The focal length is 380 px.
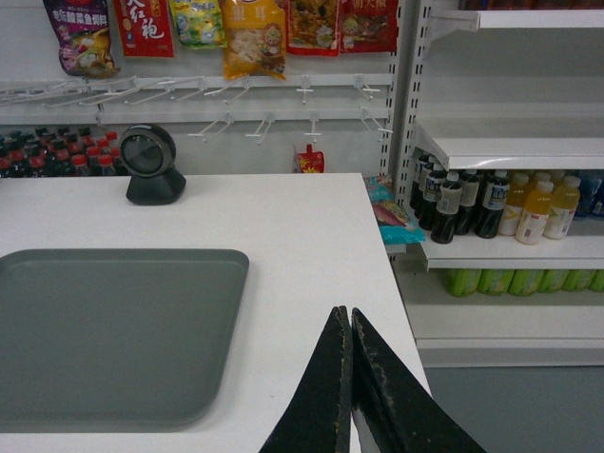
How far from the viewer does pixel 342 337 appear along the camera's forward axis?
85 mm

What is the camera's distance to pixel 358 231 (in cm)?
59.3

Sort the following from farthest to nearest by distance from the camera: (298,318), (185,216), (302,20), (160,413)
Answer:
1. (302,20)
2. (185,216)
3. (298,318)
4. (160,413)

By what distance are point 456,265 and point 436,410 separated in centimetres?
104.8

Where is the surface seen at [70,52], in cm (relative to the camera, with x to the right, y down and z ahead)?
(-61.6, -46.4, 102.7)

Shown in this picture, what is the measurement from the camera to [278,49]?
1.017 metres

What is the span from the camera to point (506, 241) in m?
1.083

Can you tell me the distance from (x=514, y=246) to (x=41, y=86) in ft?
4.650

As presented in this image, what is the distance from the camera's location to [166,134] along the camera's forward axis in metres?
0.656

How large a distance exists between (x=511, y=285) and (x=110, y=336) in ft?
4.001

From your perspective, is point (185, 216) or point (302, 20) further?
point (302, 20)

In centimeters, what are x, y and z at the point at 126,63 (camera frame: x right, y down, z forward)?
(-49.0, -45.6, 107.0)

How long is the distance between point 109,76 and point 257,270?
871mm

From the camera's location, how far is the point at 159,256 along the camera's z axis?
52.3 cm

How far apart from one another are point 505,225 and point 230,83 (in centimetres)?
88.7

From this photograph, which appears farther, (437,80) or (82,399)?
(437,80)

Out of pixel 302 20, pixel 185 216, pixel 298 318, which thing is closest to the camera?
pixel 298 318

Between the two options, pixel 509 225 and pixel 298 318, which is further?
pixel 509 225

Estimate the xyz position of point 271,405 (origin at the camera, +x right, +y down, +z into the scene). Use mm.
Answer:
(-27, 160, 337)

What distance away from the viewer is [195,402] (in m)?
0.337

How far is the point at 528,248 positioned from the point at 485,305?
26.4 cm

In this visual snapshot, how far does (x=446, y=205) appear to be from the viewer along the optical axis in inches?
40.31

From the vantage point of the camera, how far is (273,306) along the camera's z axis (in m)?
0.447
